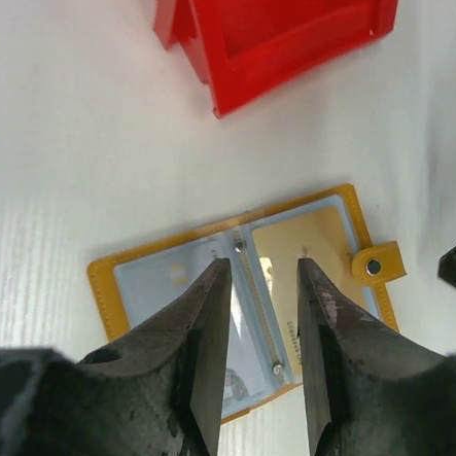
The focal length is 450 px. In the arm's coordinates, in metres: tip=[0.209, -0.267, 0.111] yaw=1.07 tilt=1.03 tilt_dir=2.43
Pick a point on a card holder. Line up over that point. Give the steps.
Card holder: pixel (312, 228)
Spot straight below the gripper: (207, 268)
Offset right in the picture ≈ 0.060 m
Offset up in the picture ≈ 0.022 m
Picture right, in the arm's axes = (cos(yaw), sin(yaw)) = (cos(1.07), sin(1.07)) = (0.480, 0.877)
Picture up, in the arm's axes = (-sin(yaw), cos(yaw)) = (-0.877, 0.480)
Move = offset right × picture right + offset up × picture up = 0.060 × (0.480, 0.877) + 0.022 × (-0.877, 0.480) = (0.010, 0.063) m
Target = tip + move = (0.209, -0.267) + (0.010, 0.063) = (0.219, -0.204) m
Distance to move = √(0.010² + 0.063²) = 0.064 m
Lined up before moving (within 0.02 m)? 0.064 ≥ 0.02, so no
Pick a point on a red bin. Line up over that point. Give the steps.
Red bin: pixel (260, 22)
Spot straight below the gripper: (207, 268)
Offset right in the picture ≈ 0.030 m
Offset up in the picture ≈ 0.144 m
Picture right, in the arm's axes = (cos(yaw), sin(yaw)) = (cos(1.07), sin(1.07)) = (0.480, 0.877)
Picture up, in the arm's axes = (-sin(yaw), cos(yaw)) = (-0.877, 0.480)
Move = offset right × picture right + offset up × picture up = 0.030 × (0.480, 0.877) + 0.144 × (-0.877, 0.480) = (-0.112, 0.095) m
Target = tip + move = (0.209, -0.267) + (-0.112, 0.095) = (0.097, -0.172) m
Distance to move = √((-0.112)² + 0.095²) = 0.147 m
Lined up before moving (within 0.02 m)? 0.147 ≥ 0.02, so no
